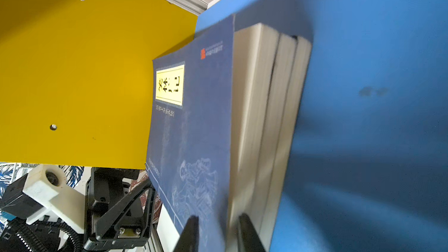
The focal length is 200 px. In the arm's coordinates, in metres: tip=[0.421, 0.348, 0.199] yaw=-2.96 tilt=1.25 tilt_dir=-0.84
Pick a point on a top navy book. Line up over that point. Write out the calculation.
Top navy book: pixel (189, 119)
Going straight down, the gripper lands at: (217, 224)
Offset right in the image ~ -0.023 m
Offset up in the image ~ 0.058 m
Image right, in the arm's axes = (cos(yaw), sin(yaw)) = (cos(-2.96), sin(-2.96)) = (-0.984, -0.181)
Image up, in the arm's axes = (-sin(yaw), cos(yaw)) = (0.181, -0.984)
Move = offset right * image right + offset up * image up = -0.023 * (-0.984, -0.181) + 0.058 * (0.181, -0.984) = (0.033, -0.053) m
Goal = tip + move = (0.421, 0.348) + (0.033, -0.053) = (0.454, 0.295) m
Distance to move = sqrt(0.033**2 + (-0.053)**2) = 0.062 m
Lined up before the move (within 0.02 m)? 0.062 >= 0.02, so no
